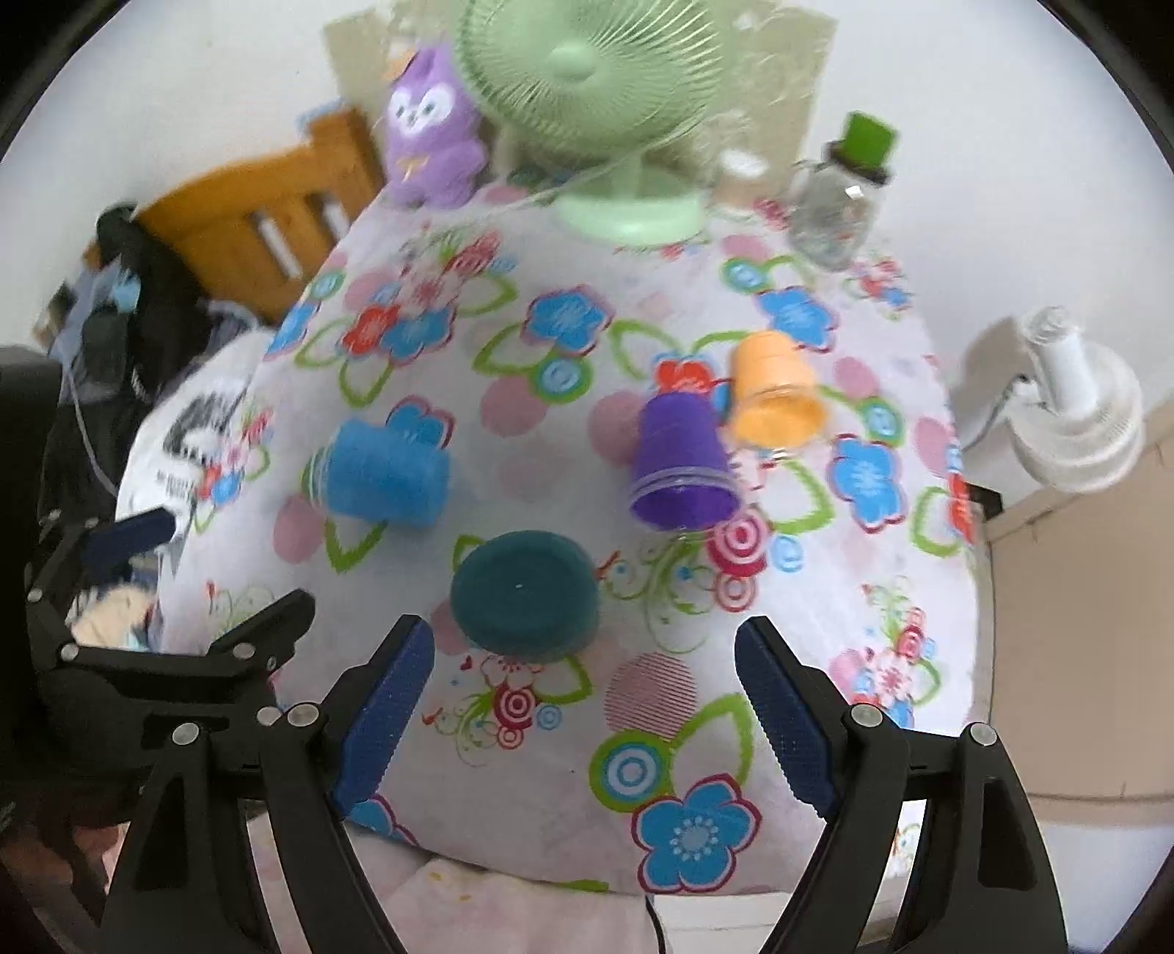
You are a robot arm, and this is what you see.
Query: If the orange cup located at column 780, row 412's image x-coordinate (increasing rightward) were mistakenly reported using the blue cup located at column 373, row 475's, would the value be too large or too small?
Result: Too small
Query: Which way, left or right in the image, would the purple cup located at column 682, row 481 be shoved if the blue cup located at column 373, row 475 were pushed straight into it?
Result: Right
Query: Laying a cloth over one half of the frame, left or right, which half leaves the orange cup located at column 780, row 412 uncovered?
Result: Left
